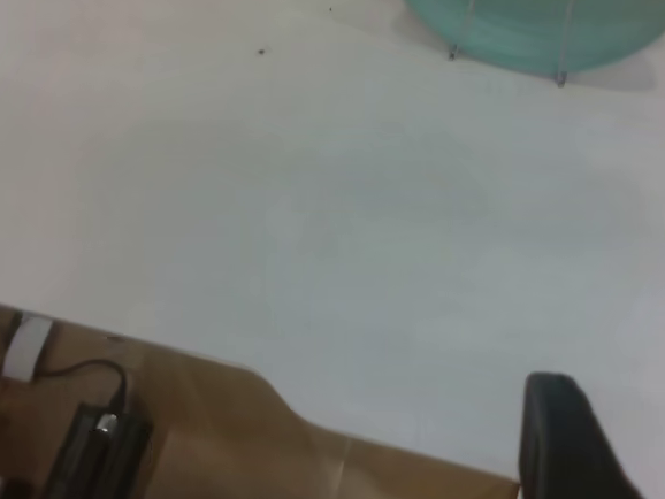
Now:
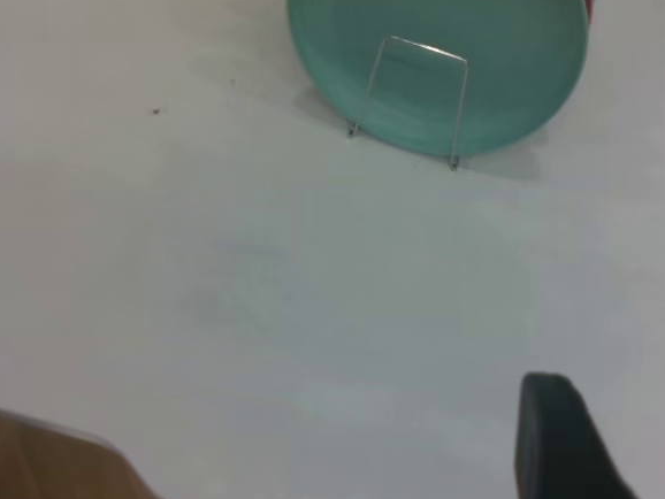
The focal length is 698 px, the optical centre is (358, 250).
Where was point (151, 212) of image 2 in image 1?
[265, 156]
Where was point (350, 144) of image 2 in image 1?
[451, 67]
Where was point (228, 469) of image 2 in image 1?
[354, 394]
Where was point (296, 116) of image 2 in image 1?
[395, 43]
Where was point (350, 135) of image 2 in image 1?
[451, 58]
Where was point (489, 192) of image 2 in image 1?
[599, 109]
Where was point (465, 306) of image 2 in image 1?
[573, 233]
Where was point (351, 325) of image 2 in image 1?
[459, 258]
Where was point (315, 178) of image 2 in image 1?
[418, 109]
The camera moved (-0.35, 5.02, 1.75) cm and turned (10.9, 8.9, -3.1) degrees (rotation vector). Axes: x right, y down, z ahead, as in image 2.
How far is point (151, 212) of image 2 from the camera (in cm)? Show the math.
Same point in image 1: (265, 156)
Lens distortion: small
With the camera's turn undone = (265, 156) rotated by (-10.9, -8.9, 3.1) degrees = (154, 281)
Disparity in y = 281 − 212 = 69 px
Pixels from centre = 281 − 250 = 31 px
Depth = (focal length × move down − pixels from centre × move ahead) / disparity = (698 × 5.02 − 31 × 1.75) / 69 = (3503.96 − 54.25) / 69 = 3449.71 / 69 = 50.0 cm
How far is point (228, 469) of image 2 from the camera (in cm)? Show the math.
Same point in image 1: (354, 394)
Lens distortion: small
With the camera's turn undone = (354, 394) rotated by (-10.9, -8.9, 3.1) degrees = (228, 540)
Disparity in y = 540 − 469 = 71 px
Pixels from centre = 540 − 250 = 290 px
Depth = (focal length × move down − pixels from centre × move ahead) / disparity = (698 × 5.02 − 290 × 1.75) / 71 = (3503.96 − 507.5) / 71 = 2996.46 / 71 = 42.2 cm
